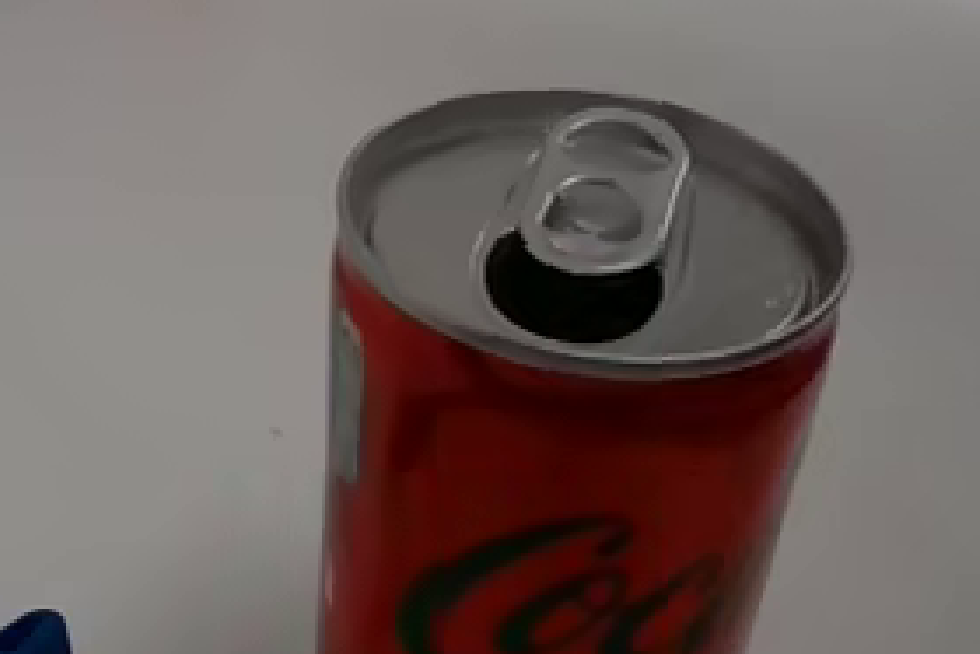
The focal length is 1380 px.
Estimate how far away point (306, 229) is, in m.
0.312
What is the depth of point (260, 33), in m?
0.399
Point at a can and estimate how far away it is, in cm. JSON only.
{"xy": [572, 410], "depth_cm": 12.3}
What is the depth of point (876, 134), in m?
0.396
